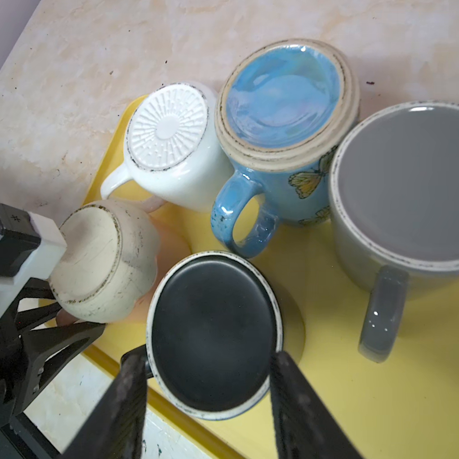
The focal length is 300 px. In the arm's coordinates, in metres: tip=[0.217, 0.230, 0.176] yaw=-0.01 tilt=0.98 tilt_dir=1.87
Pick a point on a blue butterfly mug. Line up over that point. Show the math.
Blue butterfly mug: pixel (282, 95)
Where the gripper would land: (258, 362)
Error right in the picture ≈ 0.032 m
Error up in the picture ≈ 0.129 m
Picture right, in the arm's axes = (cos(yaw), sin(yaw)) = (cos(-0.01), sin(-0.01)) = (1.000, -0.010)
Picture up, in the arm's axes = (-sin(yaw), cos(yaw)) = (0.010, 1.000)
Move = error right · picture right + error up · picture up = 0.032 · (1.000, -0.010) + 0.129 · (0.010, 1.000) = (0.033, 0.129) m
Goal = tip + move = (0.217, 0.230) + (0.033, 0.129) = (0.250, 0.359) m
Distance to move = √(0.033² + 0.129²) = 0.133 m
Lined up before moving (within 0.02 m)? 0.133 ≥ 0.02, so no
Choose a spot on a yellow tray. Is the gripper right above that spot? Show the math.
Yellow tray: pixel (441, 385)
Where the gripper would land: (258, 362)
Error right in the picture ≈ 0.092 m
Error up in the picture ≈ -0.015 m
Picture right, in the arm's axes = (cos(yaw), sin(yaw)) = (cos(-0.01), sin(-0.01)) = (1.000, -0.010)
Picture up, in the arm's axes = (-sin(yaw), cos(yaw)) = (0.010, 1.000)
Move = error right · picture right + error up · picture up = 0.092 · (1.000, -0.010) + (-0.015) · (0.010, 1.000) = (0.092, -0.016) m
Goal = tip + move = (0.217, 0.230) + (0.092, -0.016) = (0.309, 0.214) m
Distance to move = √(0.092² + (-0.016)²) = 0.093 m
Lined up (within 0.02 m)? 0.093 ≥ 0.02, so no
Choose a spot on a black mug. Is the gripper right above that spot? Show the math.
Black mug: pixel (214, 333)
Where the gripper would land: (258, 362)
Error right in the picture ≈ -0.023 m
Error up in the picture ≈ 0.013 m
Picture right, in the arm's axes = (cos(yaw), sin(yaw)) = (cos(-0.01), sin(-0.01)) = (1.000, -0.010)
Picture up, in the arm's axes = (-sin(yaw), cos(yaw)) = (0.010, 1.000)
Move = error right · picture right + error up · picture up = -0.023 · (1.000, -0.010) + 0.013 · (0.010, 1.000) = (-0.023, 0.013) m
Goal = tip + move = (0.217, 0.230) + (-0.023, 0.013) = (0.194, 0.243) m
Distance to move = √((-0.023)² + 0.013²) = 0.026 m
Lined up (within 0.02 m)? 0.026 ≥ 0.02, so no
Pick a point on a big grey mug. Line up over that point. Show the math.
Big grey mug: pixel (431, 184)
Where the gripper would land: (258, 362)
Error right in the picture ≈ 0.087 m
Error up in the picture ≈ 0.065 m
Picture right, in the arm's axes = (cos(yaw), sin(yaw)) = (cos(-0.01), sin(-0.01)) = (1.000, -0.010)
Picture up, in the arm's axes = (-sin(yaw), cos(yaw)) = (0.010, 1.000)
Move = error right · picture right + error up · picture up = 0.087 · (1.000, -0.010) + 0.065 · (0.010, 1.000) = (0.088, 0.064) m
Goal = tip + move = (0.217, 0.230) + (0.088, 0.064) = (0.305, 0.294) m
Distance to move = √(0.088² + 0.064²) = 0.109 m
Lined up before moving (within 0.02 m)? 0.109 ≥ 0.02, so no
